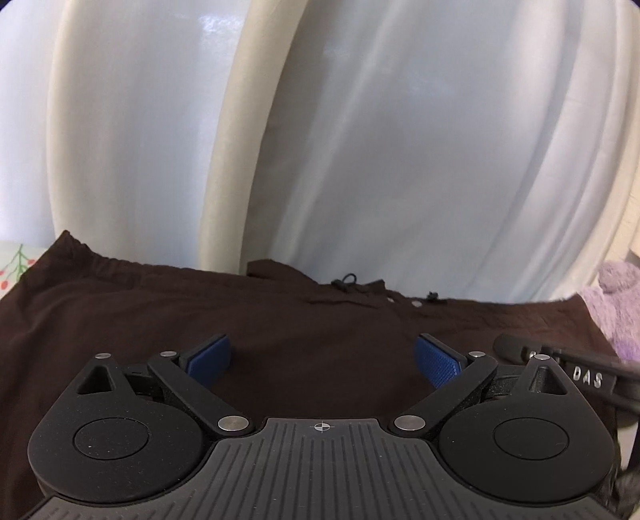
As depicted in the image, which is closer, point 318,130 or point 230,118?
point 230,118

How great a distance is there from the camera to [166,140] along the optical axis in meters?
0.281

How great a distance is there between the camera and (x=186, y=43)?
228 mm

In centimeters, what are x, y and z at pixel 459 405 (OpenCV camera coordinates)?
(3.7, 3.7, 6.5)

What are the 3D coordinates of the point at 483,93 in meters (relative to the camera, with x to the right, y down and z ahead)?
(0.220, -0.227, 0.308)

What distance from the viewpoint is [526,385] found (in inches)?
2.60

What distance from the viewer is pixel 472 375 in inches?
3.08

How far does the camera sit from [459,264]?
45.4 cm

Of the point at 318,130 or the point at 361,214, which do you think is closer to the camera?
the point at 318,130

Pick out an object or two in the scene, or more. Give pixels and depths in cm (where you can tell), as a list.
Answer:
- curtain (360,140): 32.6 cm
- brown garment (280,328)

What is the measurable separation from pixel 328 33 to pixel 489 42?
0.223m

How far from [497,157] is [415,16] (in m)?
0.232

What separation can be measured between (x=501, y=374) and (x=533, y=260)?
1.763ft

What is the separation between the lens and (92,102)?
0.743 feet

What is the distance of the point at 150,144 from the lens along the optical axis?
0.911 ft

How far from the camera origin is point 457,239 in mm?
428

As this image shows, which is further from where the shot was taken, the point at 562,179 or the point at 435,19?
the point at 562,179

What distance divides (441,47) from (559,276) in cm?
56.2
